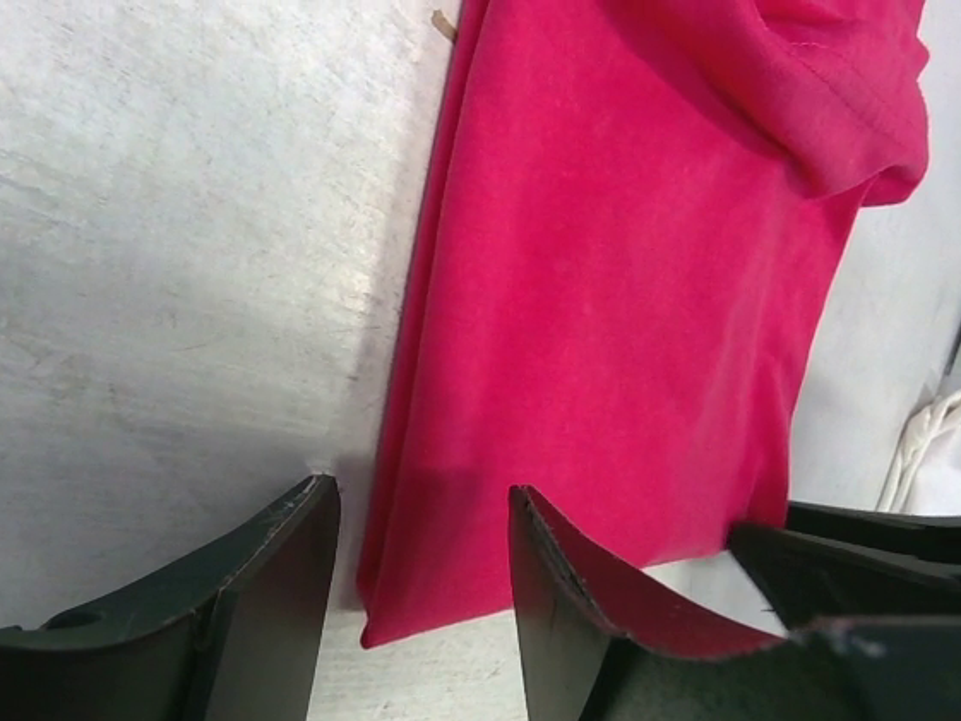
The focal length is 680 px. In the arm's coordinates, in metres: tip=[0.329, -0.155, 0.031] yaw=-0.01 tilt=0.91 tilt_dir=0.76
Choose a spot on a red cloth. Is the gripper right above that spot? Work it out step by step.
Red cloth: pixel (656, 170)
Spot straight below the gripper: (380, 477)
Error right in the image: about 0.091 m
Error up in the image: about 0.072 m
Image right, in the arm's axes = (cos(yaw), sin(yaw)) = (cos(-0.01), sin(-0.01)) = (1.000, -0.010)
Image up, in the arm's axes = (-sin(yaw), cos(yaw)) = (0.010, 1.000)
Move = error right * image right + error up * image up = 0.091 * (1.000, -0.010) + 0.072 * (0.010, 1.000) = (0.092, 0.071) m
Target = tip + move = (0.329, -0.155) + (0.092, 0.071) = (0.421, -0.084) m
Distance to move = sqrt(0.092^2 + 0.071^2) = 0.116 m
Lined up (within 0.02 m)? 0.116 >= 0.02, so no
